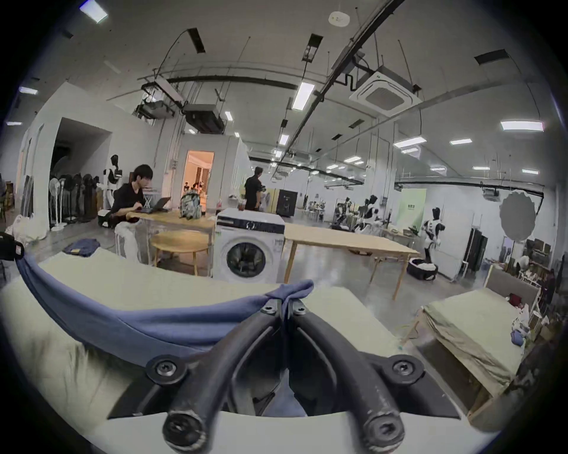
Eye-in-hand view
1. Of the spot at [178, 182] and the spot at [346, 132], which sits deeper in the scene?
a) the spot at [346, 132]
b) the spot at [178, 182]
a
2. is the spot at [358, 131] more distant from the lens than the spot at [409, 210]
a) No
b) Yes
b
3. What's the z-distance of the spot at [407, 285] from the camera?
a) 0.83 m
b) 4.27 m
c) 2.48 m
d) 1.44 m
c
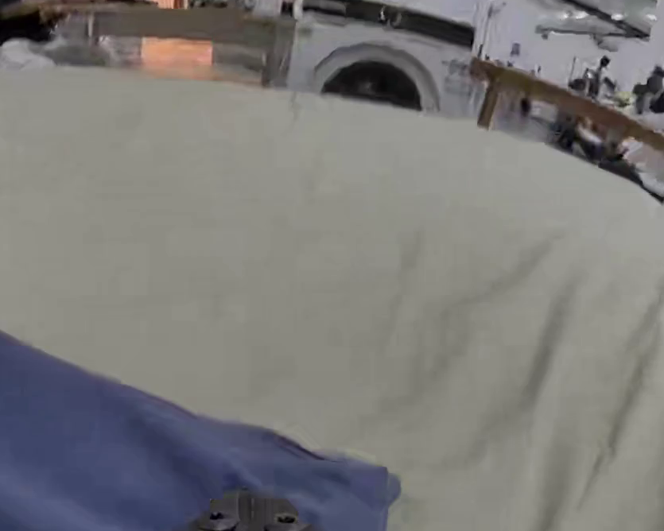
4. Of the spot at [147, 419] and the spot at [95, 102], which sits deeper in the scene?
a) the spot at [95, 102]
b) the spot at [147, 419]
a
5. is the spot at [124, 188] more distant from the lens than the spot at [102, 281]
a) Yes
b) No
a
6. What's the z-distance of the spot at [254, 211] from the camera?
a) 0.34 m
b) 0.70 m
a
